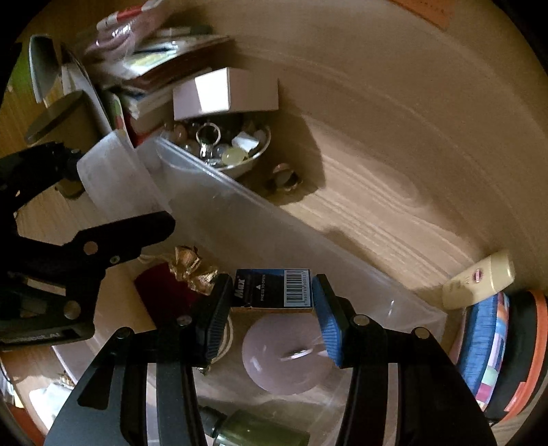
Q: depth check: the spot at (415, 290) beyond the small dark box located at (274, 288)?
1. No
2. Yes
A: 2.
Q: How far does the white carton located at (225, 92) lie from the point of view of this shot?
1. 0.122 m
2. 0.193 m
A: 1.
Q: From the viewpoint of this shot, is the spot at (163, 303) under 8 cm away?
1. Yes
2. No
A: 2.
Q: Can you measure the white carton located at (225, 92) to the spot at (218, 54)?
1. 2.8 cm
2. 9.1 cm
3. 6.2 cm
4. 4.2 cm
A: 2.
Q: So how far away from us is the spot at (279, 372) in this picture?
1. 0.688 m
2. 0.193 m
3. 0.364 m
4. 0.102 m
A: 4.
